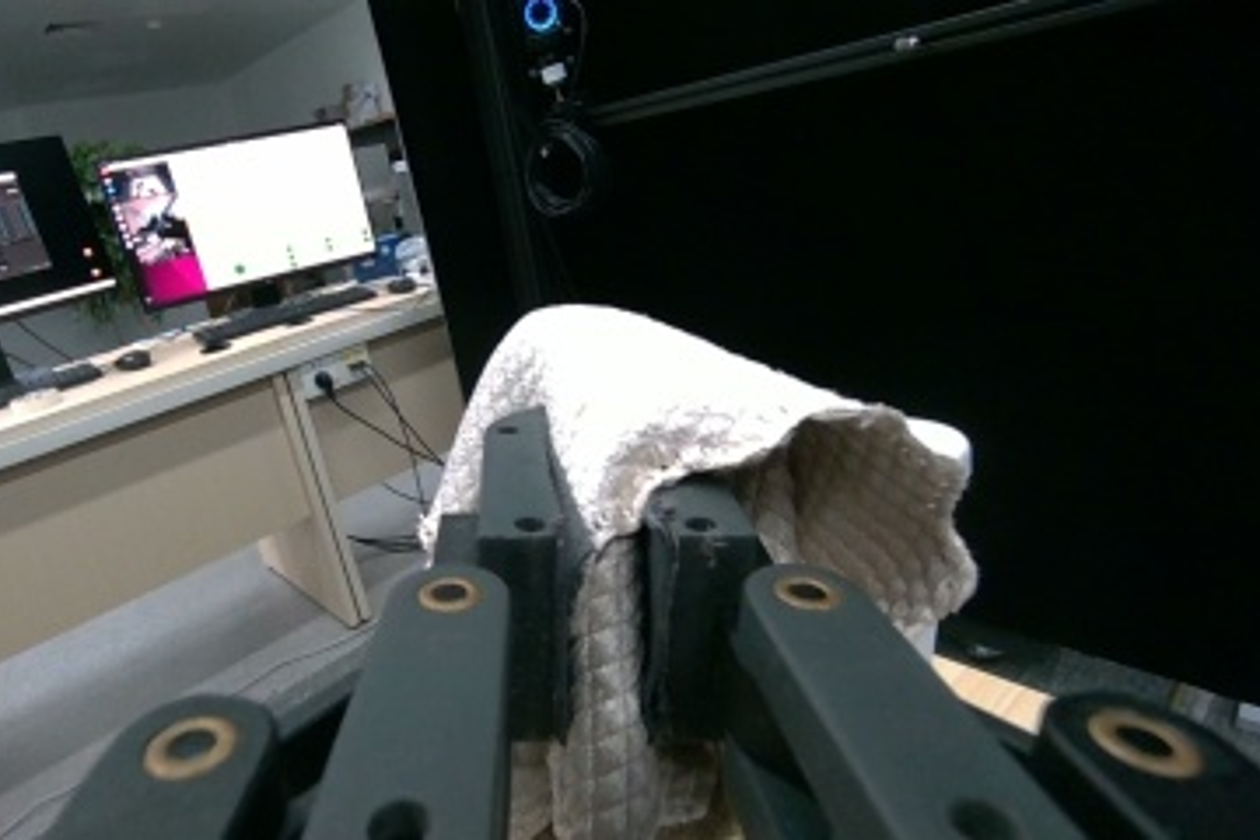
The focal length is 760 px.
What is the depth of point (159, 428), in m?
1.52
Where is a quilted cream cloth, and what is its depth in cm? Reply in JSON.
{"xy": [841, 477], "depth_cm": 12.3}
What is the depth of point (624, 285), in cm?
147.8
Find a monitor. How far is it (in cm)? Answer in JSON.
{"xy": [239, 211], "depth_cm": 189.5}
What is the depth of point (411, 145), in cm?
143.9
